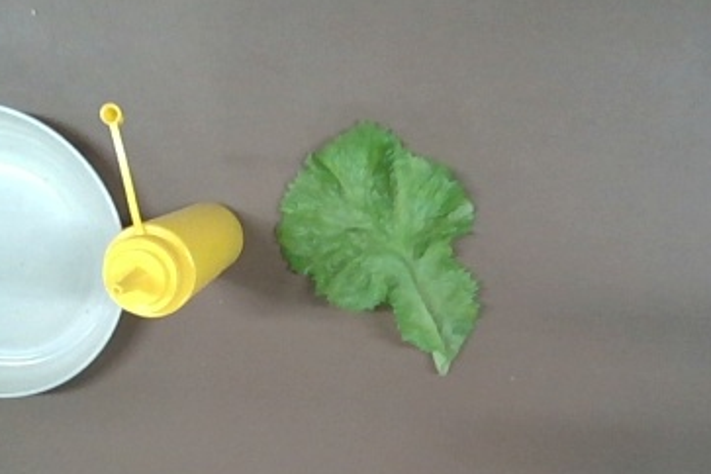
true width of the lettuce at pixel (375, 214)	5.5 inches.
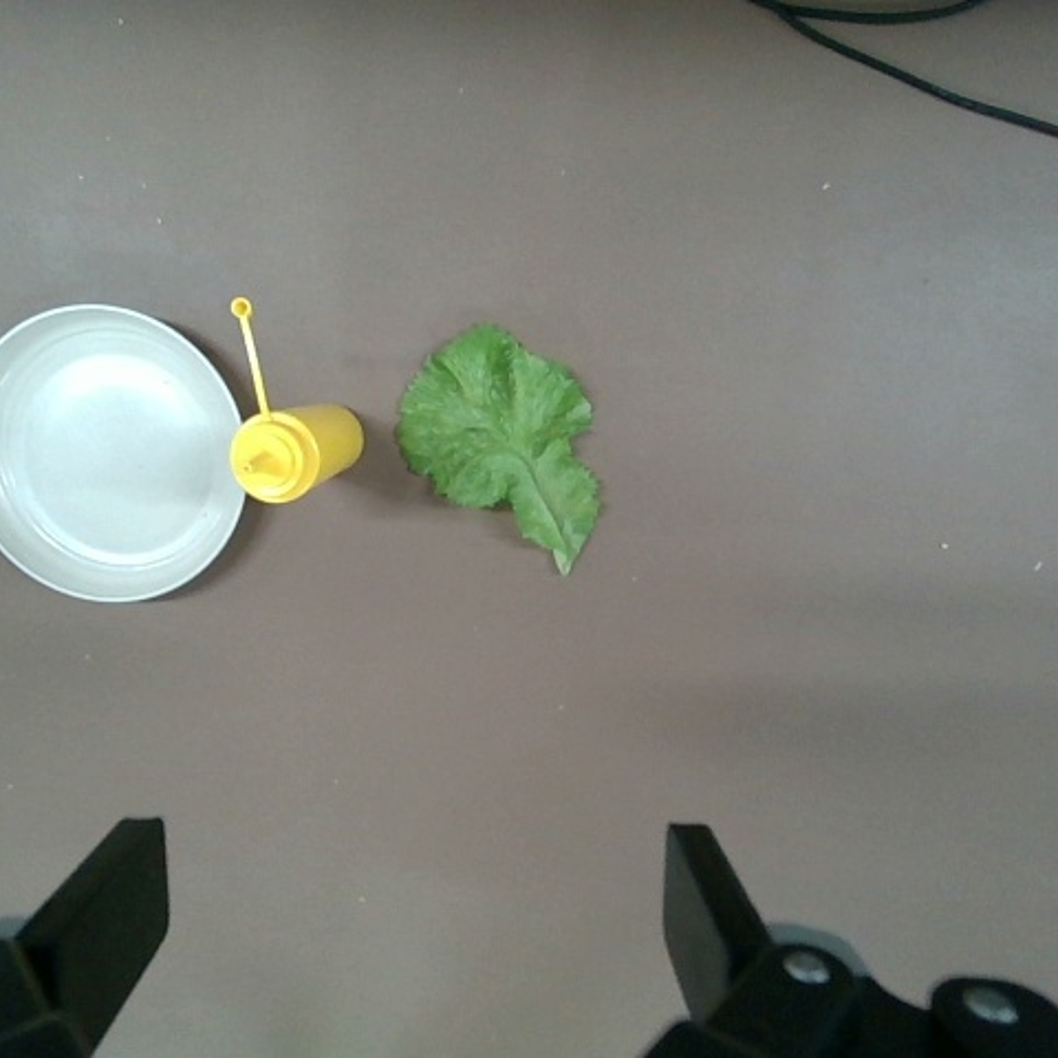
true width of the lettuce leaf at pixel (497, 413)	5.6 inches.
